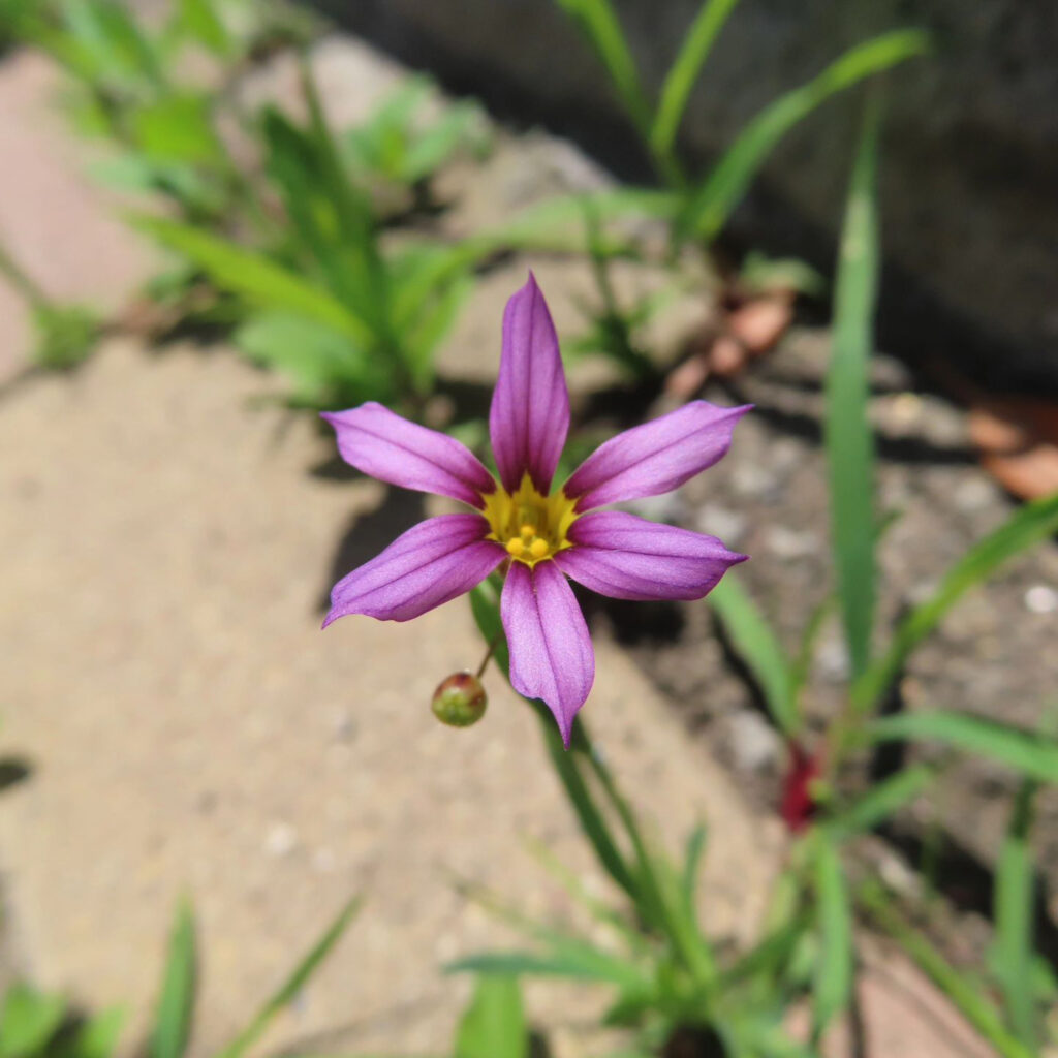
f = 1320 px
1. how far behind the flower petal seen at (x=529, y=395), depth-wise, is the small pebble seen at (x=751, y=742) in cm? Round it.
Around 3 centimeters, I think.
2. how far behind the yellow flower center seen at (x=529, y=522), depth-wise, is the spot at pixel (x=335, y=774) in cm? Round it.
Around 3 centimeters, I think.
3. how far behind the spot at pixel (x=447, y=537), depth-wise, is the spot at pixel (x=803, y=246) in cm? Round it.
Around 5 centimeters, I think.
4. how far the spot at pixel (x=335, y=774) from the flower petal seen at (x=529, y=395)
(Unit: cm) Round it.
Roughly 4 centimeters in a straight line.
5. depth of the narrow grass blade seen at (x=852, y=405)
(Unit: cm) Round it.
Depth: 6 centimeters.
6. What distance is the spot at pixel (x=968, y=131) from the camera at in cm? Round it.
Depth: 7 centimeters.
